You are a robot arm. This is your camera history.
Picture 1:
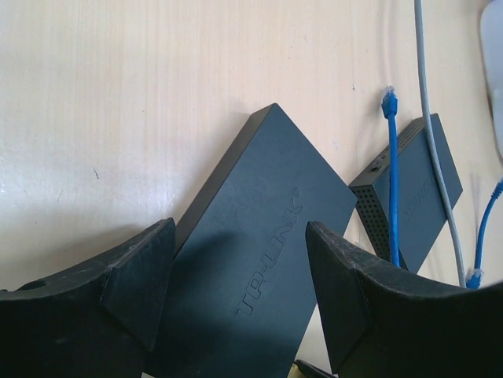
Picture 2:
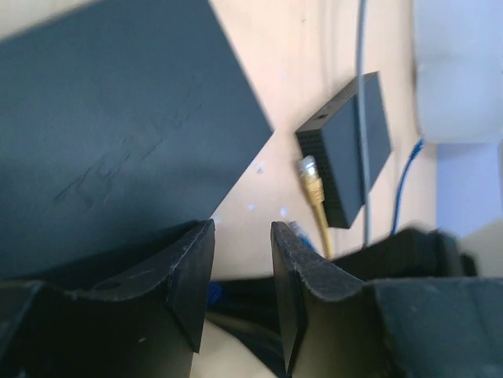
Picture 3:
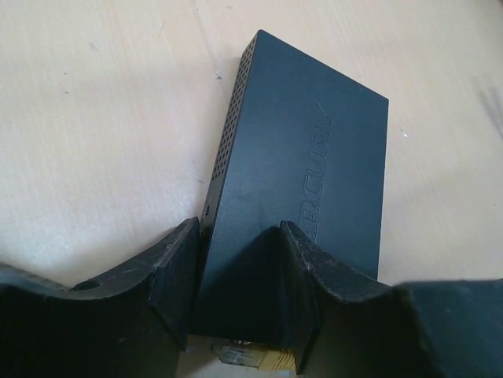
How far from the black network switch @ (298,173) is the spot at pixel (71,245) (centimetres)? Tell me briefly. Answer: Approximately 11.1 centimeters.
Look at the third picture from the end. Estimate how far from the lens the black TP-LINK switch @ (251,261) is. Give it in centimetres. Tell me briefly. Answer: About 16.6 centimeters from the camera.
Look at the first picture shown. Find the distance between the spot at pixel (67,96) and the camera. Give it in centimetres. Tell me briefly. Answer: Around 14.2 centimeters.
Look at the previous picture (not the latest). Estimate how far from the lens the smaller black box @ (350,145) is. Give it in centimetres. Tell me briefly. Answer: Around 27.8 centimeters.
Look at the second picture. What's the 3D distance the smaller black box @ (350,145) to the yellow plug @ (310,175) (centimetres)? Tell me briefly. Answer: It comes to 5.5 centimeters.
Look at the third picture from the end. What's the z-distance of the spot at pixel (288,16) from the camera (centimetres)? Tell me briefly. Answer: Looks like 23.6 centimeters.
